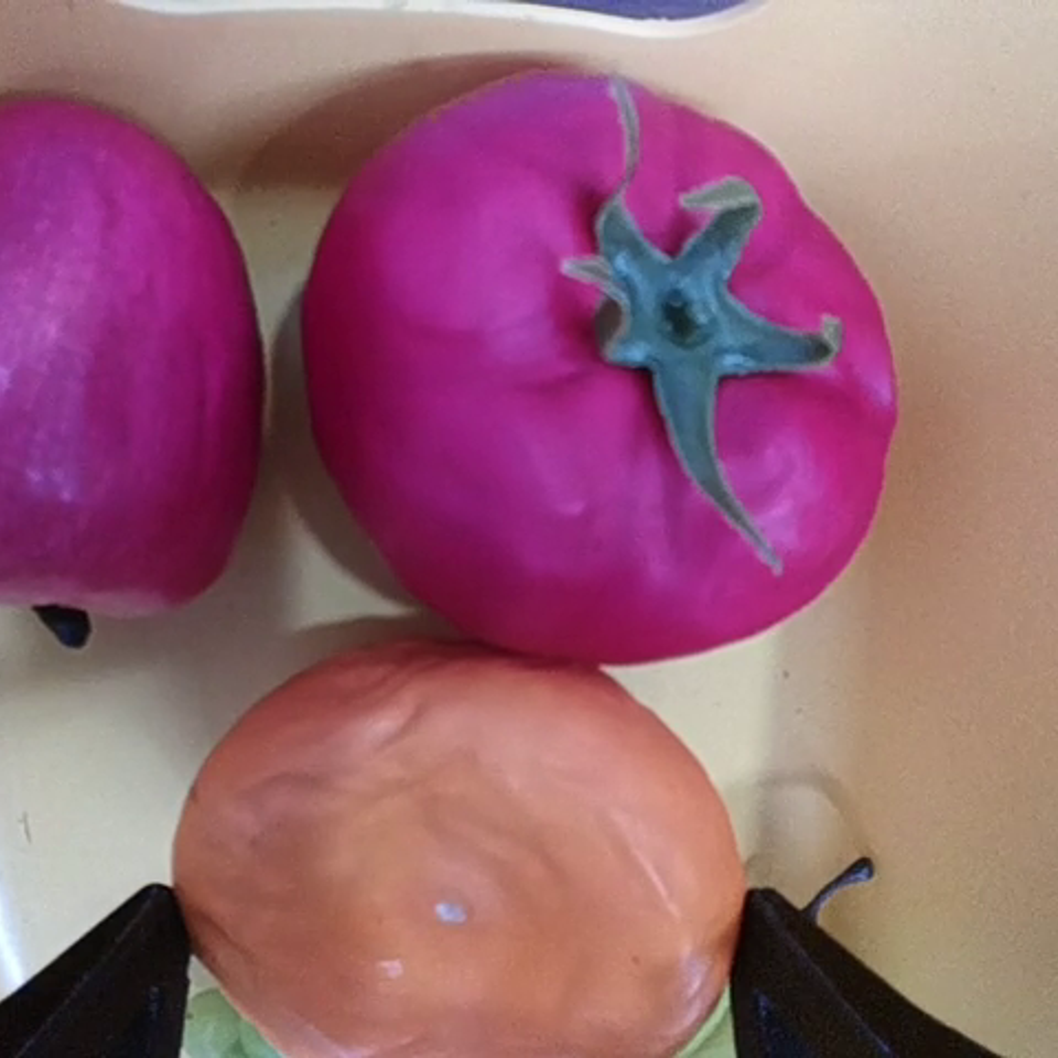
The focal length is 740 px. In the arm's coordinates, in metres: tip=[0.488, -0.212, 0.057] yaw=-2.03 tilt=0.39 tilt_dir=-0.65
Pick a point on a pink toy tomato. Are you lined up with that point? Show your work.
Pink toy tomato: pixel (587, 373)
Where the gripper would land: (458, 935)
Gap right in the picture ≈ 0.011 m
Gap up in the picture ≈ 0.071 m
Picture right, in the arm's axes = (cos(yaw), sin(yaw)) = (cos(-2.03), sin(-2.03)) = (-0.443, -0.896)
Picture up, in the arm's axes = (-sin(yaw), cos(yaw)) = (0.896, -0.443)
Move = gap right × picture right + gap up × picture up = 0.011 × (-0.443, -0.896) + 0.071 × (0.896, -0.443) = (0.059, -0.041) m
Target = tip + move = (0.488, -0.212) + (0.059, -0.041) = (0.547, -0.253) m
Length of the move = √(0.059² + (-0.041)²) = 0.072 m
Lined up (within 0.02 m)? 0.072 ≥ 0.02, so no
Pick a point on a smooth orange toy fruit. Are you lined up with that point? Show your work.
Smooth orange toy fruit: pixel (466, 851)
Where the gripper would land: (458, 935)
Gap right in the picture ≈ 0.000 m
Gap up in the picture ≈ 0.019 m
Picture right, in the arm's axes = (cos(yaw), sin(yaw)) = (cos(-2.03), sin(-2.03)) = (-0.443, -0.896)
Picture up, in the arm's axes = (-sin(yaw), cos(yaw)) = (0.896, -0.443)
Move = gap right × picture right + gap up × picture up = 0.000 × (-0.443, -0.896) + 0.019 × (0.896, -0.443) = (0.017, -0.008) m
Target = tip + move = (0.488, -0.212) + (0.017, -0.008) = (0.505, -0.220) m
Length of the move = √(0.017² + (-0.008)²) = 0.019 m
Lined up (within 0.02 m)? 0.019 < 0.02, so yes
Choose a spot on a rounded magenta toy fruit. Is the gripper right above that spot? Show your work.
Rounded magenta toy fruit: pixel (3, 362)
Where the gripper would land: (458, 935)
Gap right in the picture ≈ -0.047 m
Gap up in the picture ≈ 0.072 m
Picture right, in the arm's axes = (cos(yaw), sin(yaw)) = (cos(-2.03), sin(-2.03)) = (-0.443, -0.896)
Picture up, in the arm's axes = (-sin(yaw), cos(yaw)) = (0.896, -0.443)
Move = gap right × picture right + gap up × picture up = -0.047 × (-0.443, -0.896) + 0.072 × (0.896, -0.443) = (0.085, 0.010) m
Target = tip + move = (0.488, -0.212) + (0.085, 0.010) = (0.573, -0.202) m
Length of the move = √(0.085² + 0.010²) = 0.086 m
Lined up (within 0.02 m)? 0.086 ≥ 0.02, so no
